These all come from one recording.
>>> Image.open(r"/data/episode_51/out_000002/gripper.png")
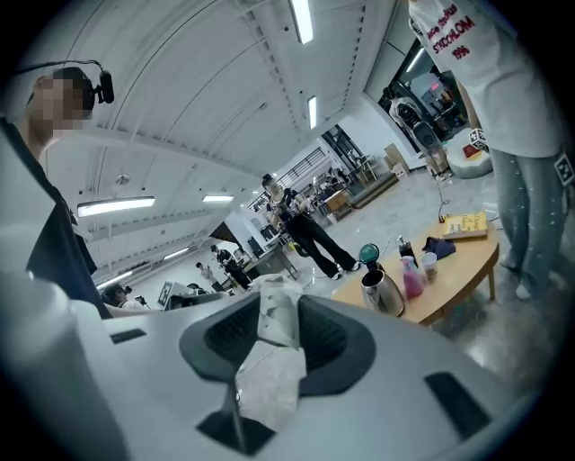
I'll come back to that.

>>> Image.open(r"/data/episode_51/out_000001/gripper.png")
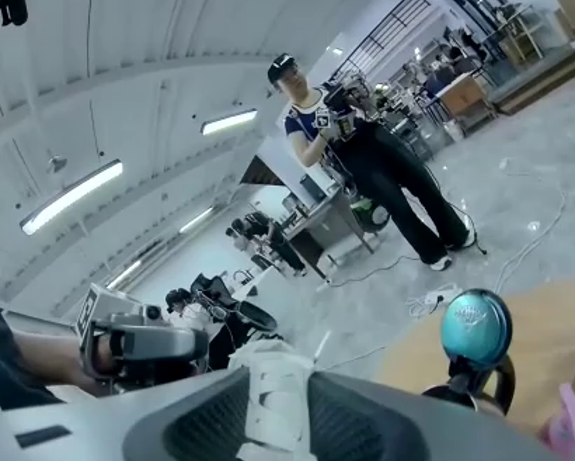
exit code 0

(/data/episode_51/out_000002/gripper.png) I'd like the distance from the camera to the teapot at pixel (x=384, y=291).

The teapot at pixel (x=384, y=291) sits about 39 centimeters away.

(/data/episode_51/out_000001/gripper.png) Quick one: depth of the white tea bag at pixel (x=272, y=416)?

8 centimeters or so.

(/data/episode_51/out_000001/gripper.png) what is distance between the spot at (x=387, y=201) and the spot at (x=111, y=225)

My estimate is 375 centimeters.

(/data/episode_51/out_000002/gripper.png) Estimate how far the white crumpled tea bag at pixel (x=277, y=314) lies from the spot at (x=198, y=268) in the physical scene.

Approximately 463 centimeters.

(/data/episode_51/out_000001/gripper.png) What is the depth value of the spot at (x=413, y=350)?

It's roughly 45 centimeters from the lens.

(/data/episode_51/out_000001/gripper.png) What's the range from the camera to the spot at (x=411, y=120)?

Estimated at 329 centimeters.

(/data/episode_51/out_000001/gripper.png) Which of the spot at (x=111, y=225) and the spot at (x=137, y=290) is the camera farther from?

The spot at (x=137, y=290) is farther.

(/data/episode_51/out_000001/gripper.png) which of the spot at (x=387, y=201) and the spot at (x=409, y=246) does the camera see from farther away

I'd go with the spot at (x=409, y=246).

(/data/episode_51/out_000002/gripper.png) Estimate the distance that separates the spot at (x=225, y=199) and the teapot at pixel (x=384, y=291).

About 365 centimeters, straight-line.

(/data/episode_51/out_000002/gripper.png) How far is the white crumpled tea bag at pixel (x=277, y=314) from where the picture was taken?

About 10 centimeters.

